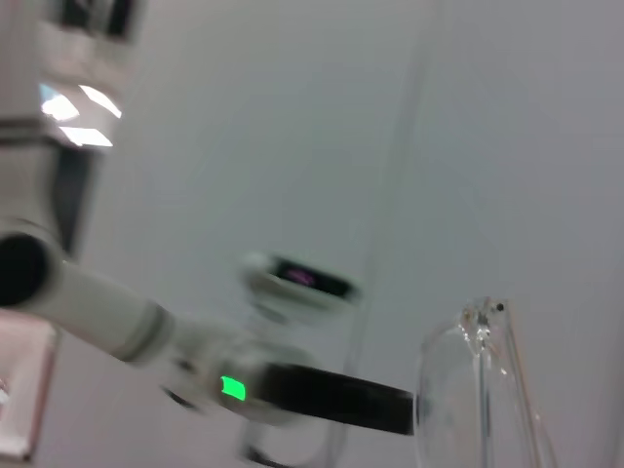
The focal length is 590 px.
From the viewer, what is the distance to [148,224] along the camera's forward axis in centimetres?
76.3

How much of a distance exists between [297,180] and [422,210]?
0.540 feet

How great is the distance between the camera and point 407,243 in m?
0.751

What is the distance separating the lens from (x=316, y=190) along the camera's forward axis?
0.762 meters

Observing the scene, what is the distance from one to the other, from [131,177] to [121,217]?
0.175ft

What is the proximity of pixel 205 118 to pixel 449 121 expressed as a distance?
1.041 ft

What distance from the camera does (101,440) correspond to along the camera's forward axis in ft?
2.481

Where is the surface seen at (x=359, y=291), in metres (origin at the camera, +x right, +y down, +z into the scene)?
(0.052, 0.070, 0.749)

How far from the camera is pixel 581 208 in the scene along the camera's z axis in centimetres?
74.5

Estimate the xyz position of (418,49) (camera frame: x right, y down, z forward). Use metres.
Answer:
(0.131, -0.243, 0.774)

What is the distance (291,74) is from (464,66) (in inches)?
8.86

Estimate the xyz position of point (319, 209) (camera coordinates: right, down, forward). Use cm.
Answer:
(0.1, -3.4, 75.9)

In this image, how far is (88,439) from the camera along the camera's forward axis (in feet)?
2.484

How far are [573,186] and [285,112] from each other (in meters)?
0.378

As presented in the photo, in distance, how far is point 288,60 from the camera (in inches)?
30.67

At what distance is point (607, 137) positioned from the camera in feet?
2.459

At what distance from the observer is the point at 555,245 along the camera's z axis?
0.744 metres

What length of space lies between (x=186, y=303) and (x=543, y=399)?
46.1 centimetres
